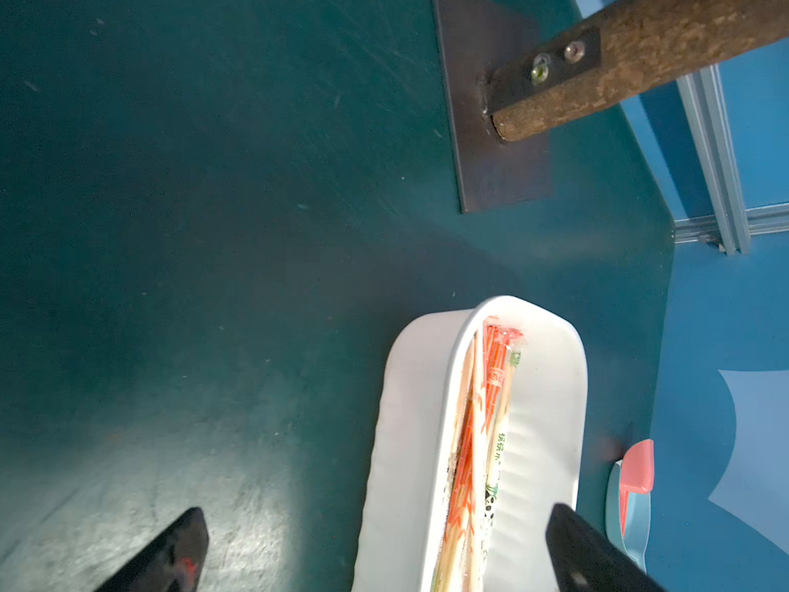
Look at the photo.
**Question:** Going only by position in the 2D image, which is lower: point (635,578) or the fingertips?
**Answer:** point (635,578)

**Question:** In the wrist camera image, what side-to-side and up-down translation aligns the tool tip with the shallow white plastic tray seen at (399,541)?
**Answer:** 0 inches to the right and 3 inches down

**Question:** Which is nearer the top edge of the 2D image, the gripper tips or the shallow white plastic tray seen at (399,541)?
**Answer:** the gripper tips

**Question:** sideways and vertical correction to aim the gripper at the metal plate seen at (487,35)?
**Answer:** 3 inches to the right and 6 inches up

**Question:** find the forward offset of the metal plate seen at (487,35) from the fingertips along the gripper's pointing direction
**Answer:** 10 inches

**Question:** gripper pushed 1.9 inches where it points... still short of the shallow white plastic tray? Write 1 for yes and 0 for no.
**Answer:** 0

